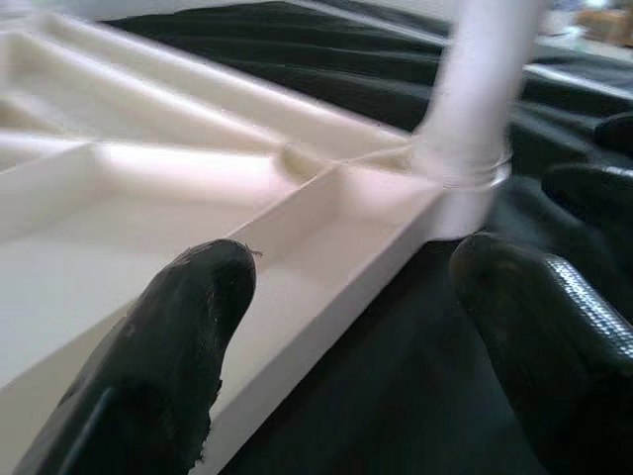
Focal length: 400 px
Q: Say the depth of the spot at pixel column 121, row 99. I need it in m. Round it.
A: That's 0.31m.
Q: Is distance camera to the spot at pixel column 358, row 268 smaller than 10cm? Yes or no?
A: no
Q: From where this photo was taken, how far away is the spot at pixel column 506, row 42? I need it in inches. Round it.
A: Roughly 7in from the viewpoint.
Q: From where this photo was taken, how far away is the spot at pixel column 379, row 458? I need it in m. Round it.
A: The spot at pixel column 379, row 458 sits about 0.14m away.
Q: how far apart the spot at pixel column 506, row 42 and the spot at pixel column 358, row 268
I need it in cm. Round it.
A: I get 12cm.
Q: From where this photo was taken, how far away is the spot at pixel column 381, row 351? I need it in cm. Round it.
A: That's 17cm.
